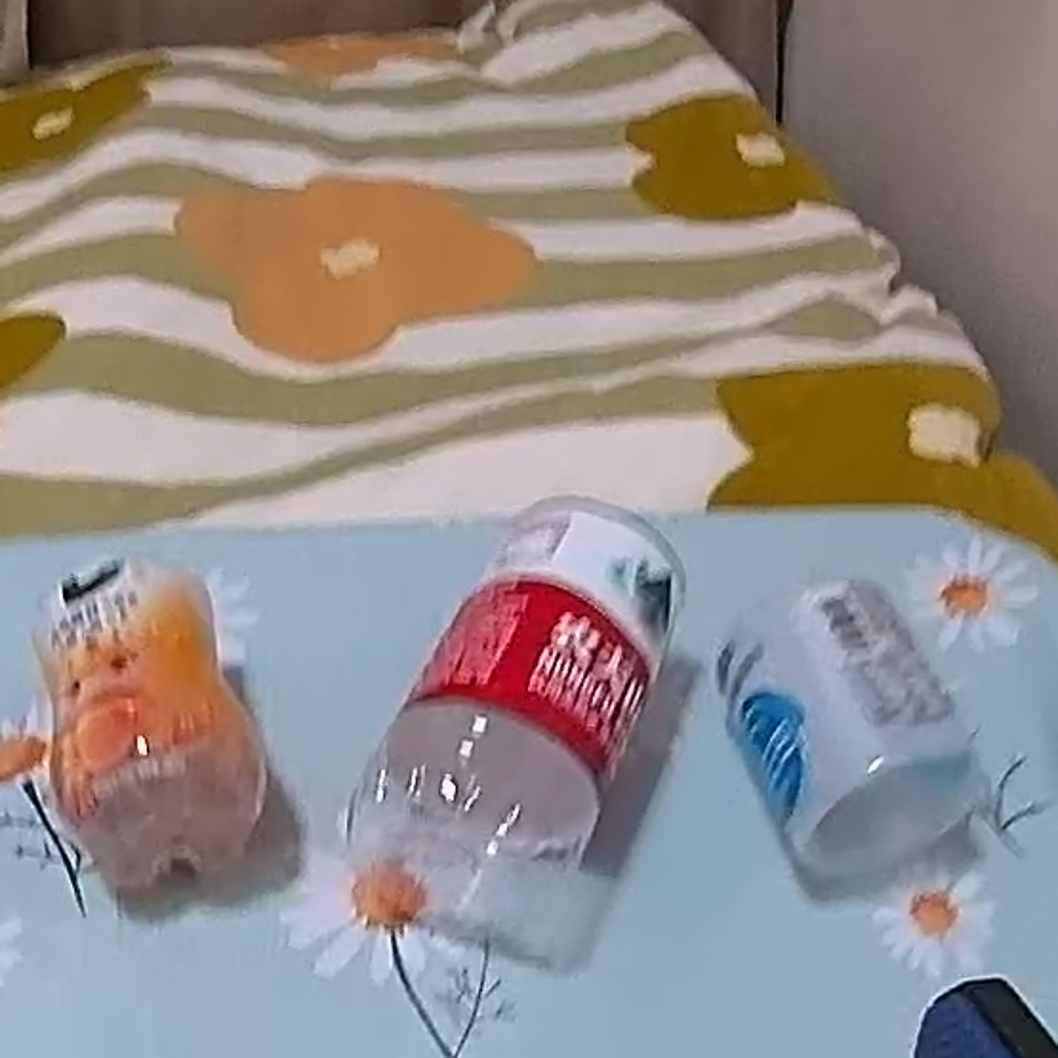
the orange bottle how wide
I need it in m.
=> roughly 0.053 m
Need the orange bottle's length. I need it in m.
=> Around 0.092 m, longest side.
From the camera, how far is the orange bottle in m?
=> Close to 0.302 m.
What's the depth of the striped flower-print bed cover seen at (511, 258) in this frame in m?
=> 0.909 m.
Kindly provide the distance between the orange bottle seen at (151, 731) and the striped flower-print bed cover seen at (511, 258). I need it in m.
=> Just about 0.713 m.
